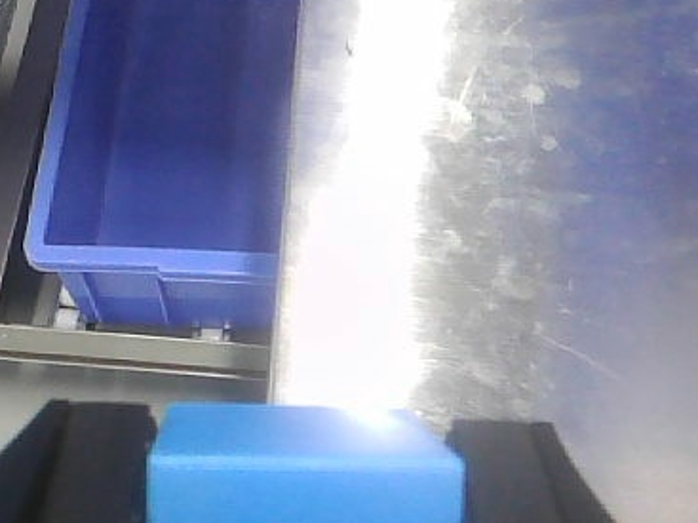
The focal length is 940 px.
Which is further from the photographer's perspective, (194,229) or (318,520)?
(194,229)

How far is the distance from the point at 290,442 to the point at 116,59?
3.010ft

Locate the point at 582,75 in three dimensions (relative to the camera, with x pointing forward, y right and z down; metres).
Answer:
(0.361, 0.087, -0.070)

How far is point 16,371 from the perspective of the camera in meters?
1.062

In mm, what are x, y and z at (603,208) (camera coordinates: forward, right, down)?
(325, 86, -18)

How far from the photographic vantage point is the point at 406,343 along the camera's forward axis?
0.287 meters

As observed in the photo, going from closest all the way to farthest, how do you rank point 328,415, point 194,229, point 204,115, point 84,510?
point 84,510 < point 328,415 < point 194,229 < point 204,115

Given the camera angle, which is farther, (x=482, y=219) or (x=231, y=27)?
(x=231, y=27)

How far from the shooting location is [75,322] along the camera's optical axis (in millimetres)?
920

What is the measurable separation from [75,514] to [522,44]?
31.1cm

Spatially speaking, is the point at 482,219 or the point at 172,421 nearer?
the point at 172,421

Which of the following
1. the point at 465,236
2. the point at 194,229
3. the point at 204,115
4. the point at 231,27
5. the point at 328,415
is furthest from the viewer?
the point at 231,27

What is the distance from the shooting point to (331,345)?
0.284 meters

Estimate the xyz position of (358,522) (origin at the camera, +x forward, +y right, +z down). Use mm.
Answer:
(95, 1, 26)

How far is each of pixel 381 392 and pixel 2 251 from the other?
74.6cm

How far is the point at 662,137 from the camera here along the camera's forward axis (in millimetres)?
346

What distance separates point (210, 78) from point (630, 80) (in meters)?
0.709

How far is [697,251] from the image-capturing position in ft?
1.043

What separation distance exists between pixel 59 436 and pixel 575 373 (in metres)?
0.208

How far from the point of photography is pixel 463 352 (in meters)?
0.288

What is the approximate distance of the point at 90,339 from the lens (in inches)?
36.07

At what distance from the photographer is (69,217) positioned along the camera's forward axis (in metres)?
0.808

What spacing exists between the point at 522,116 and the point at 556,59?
0.034m
